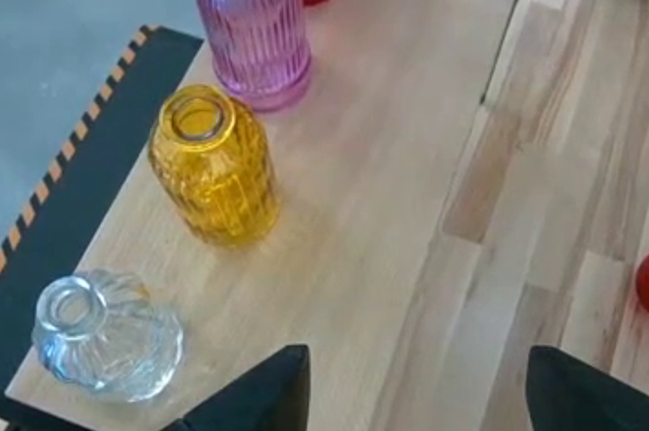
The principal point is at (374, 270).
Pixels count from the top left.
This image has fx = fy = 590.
**Question:** The yellow vase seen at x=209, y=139's position minus the fingertip position, in camera axes x right, y down, z forward, units of centimeters: what is it?
**Answer:** (-8.9, -8.2, 17.7)

